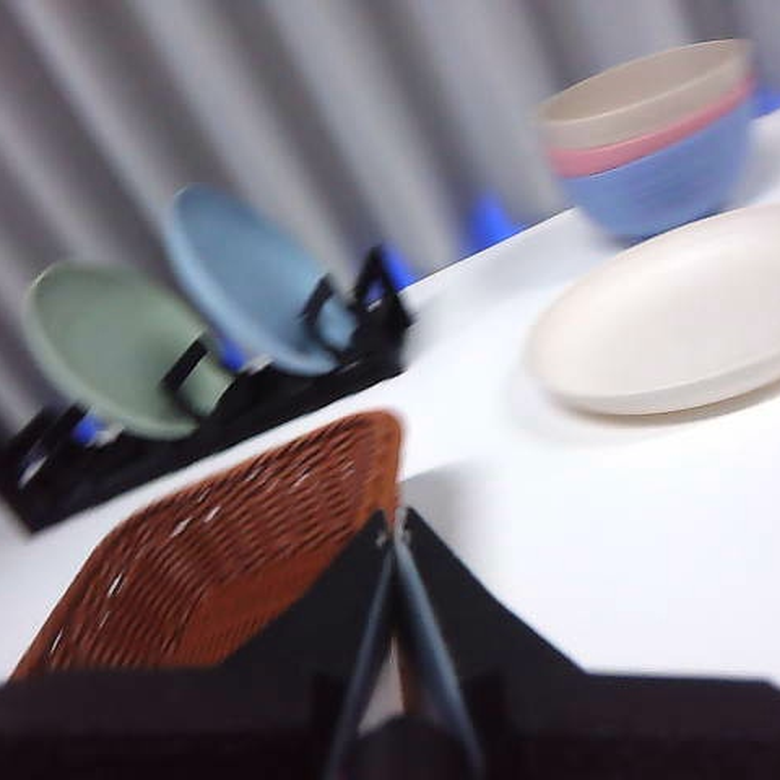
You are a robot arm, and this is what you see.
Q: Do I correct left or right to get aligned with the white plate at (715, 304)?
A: Right.
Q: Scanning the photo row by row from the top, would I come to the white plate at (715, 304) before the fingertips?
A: Yes.
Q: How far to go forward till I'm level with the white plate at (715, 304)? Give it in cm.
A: 32 cm.
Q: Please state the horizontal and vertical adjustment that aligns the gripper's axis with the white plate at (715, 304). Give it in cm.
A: Right: 19 cm, down: 4 cm.
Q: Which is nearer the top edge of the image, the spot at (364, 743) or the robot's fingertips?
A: The robot's fingertips.
